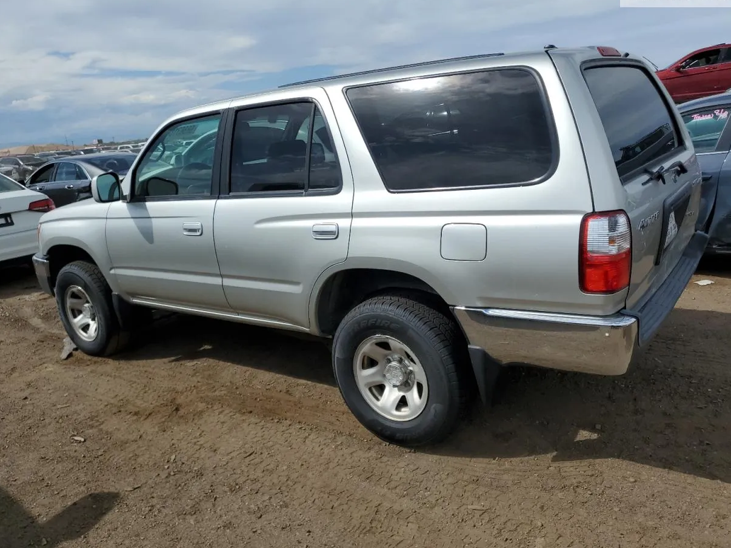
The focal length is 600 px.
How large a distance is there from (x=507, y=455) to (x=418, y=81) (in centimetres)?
197

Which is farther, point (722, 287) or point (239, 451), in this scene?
point (722, 287)

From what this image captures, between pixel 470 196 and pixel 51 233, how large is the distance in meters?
3.73

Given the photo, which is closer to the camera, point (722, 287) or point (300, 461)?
point (300, 461)

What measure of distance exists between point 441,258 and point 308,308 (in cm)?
96

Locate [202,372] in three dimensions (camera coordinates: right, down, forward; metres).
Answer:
(-1.23, 0.74, 4.56)

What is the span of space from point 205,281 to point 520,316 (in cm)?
214

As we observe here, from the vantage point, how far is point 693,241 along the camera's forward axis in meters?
3.69

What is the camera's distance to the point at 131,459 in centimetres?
344

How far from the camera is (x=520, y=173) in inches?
104

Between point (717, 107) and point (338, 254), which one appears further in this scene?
point (717, 107)

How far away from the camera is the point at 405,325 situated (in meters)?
3.01

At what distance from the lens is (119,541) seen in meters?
2.78

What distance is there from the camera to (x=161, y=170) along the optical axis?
4212mm

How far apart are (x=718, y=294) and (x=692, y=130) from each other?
1713 millimetres

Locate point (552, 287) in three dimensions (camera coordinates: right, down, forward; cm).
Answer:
(81, 6, 258)

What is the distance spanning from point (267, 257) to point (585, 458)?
2.03 metres

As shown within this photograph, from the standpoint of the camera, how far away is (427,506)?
2.82 metres

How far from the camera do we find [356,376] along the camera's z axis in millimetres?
3318

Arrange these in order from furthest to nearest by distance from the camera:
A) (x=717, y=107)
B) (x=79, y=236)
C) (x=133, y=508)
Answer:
(x=717, y=107) > (x=79, y=236) > (x=133, y=508)

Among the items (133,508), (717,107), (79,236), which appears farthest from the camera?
(717,107)

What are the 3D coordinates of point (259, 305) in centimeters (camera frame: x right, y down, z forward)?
(-65, 19, 371)

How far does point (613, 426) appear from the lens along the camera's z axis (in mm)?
3276
